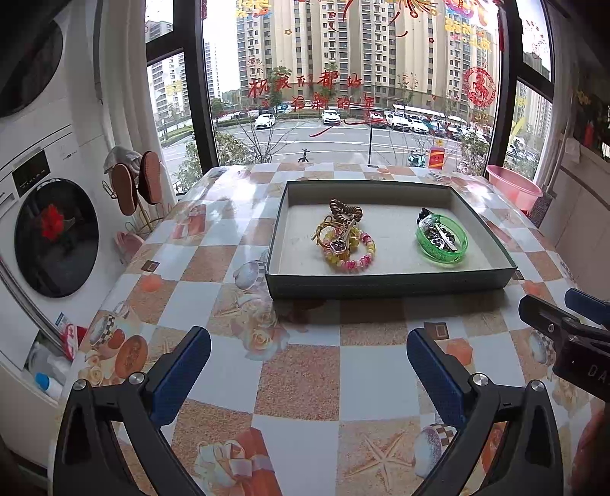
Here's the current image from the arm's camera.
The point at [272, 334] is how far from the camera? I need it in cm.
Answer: Approx. 20.2 cm
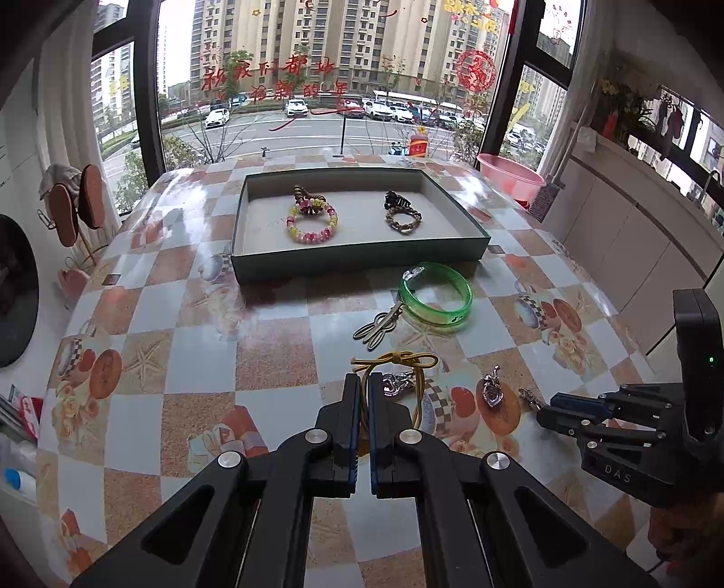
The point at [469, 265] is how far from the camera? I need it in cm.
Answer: Approx. 32.1 cm
